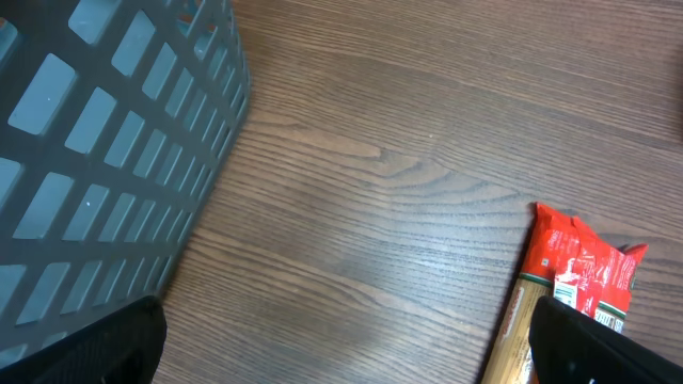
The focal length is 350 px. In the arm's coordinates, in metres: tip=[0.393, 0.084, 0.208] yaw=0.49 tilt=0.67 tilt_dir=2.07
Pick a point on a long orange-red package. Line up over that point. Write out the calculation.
Long orange-red package: at (568, 251)
Going straight down, the gripper lands at: (342, 284)
Error right in the picture ≈ 0.181 m
Error up in the picture ≈ 0.029 m
Picture right, in the arm's axes = (cos(yaw), sin(yaw)) = (cos(0.49), sin(0.49)) = (0.882, 0.471)
Picture up, in the arm's axes = (-sin(yaw), cos(yaw)) = (-0.471, 0.882)
Move = error right × picture right + error up × picture up = 0.181 × (0.882, 0.471) + 0.029 × (-0.471, 0.882) = (0.146, 0.111) m
Goal = tip + move = (0.393, 0.084) + (0.146, 0.111) = (0.539, 0.195) m
Length of the move = √(0.146² + 0.111²) = 0.183 m
Lined up before the move (within 0.02 m)? 0.183 ≥ 0.02, so no
